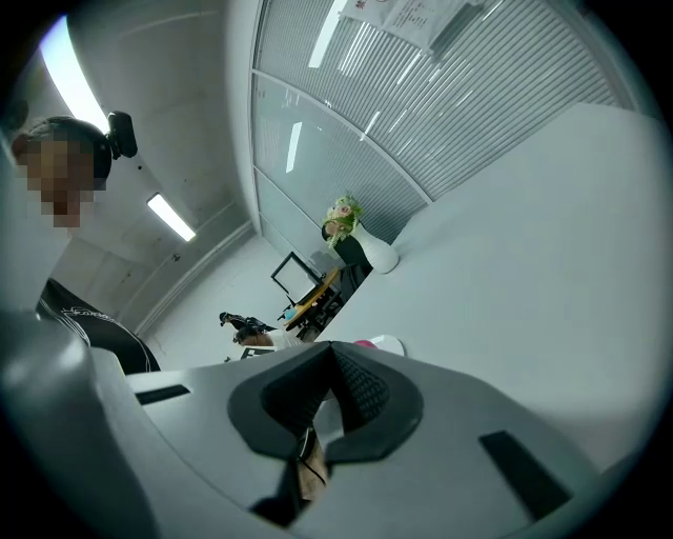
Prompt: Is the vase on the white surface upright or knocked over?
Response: Upright

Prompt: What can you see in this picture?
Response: A tilted fisheye view of an office shows a white tabletop with a white vase of flowers, glass partitions with blinds, a desk with a monitor in the background, and a person with a blurred face on the left.

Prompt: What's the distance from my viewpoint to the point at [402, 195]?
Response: 87.4 centimeters

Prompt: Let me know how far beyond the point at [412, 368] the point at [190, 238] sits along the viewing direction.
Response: 219.9 centimeters

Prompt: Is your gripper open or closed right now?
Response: It looks closed, or nearly so

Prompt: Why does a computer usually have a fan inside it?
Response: The fan moves air to carry heat away from parts such as the processor so they don't overheat.

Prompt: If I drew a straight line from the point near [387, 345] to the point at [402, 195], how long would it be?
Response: 89.1 centimeters

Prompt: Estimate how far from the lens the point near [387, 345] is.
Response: 27.3 centimeters

